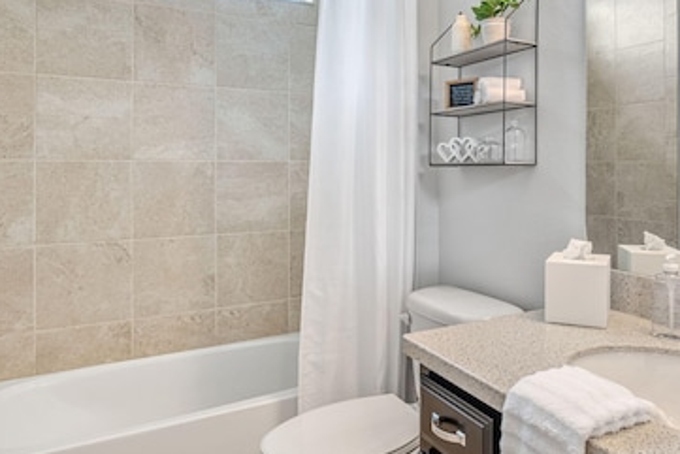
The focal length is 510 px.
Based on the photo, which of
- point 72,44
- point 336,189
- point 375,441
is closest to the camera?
point 375,441

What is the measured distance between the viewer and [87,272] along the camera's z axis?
2.36 m

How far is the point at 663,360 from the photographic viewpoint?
98 cm

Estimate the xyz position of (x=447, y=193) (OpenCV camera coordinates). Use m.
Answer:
(0.46, -0.15, 2.06)

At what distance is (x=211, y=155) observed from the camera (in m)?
2.46

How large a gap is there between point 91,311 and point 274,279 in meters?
0.75

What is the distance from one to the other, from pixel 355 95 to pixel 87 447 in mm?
1421

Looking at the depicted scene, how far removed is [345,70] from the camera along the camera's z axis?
1.87 meters

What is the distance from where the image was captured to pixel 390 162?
76.7 inches

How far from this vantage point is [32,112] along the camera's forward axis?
7.27 ft

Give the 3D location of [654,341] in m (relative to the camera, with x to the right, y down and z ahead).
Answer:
(0.68, 0.25, 1.02)

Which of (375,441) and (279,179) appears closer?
(375,441)

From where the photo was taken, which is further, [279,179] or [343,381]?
[279,179]

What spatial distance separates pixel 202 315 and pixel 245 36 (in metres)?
1.32

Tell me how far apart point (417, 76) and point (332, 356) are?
3.68 ft

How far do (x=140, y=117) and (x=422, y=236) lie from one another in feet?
4.37

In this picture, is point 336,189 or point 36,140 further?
point 36,140

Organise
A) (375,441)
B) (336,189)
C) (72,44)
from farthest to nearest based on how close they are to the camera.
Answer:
(72,44) → (336,189) → (375,441)

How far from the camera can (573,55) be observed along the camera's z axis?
4.43 feet

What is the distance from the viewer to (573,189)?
4.59 ft

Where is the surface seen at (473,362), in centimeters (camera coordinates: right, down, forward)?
(27, 26, 99)

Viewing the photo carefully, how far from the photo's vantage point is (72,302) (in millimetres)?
2359

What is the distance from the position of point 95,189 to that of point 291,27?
1.13 m
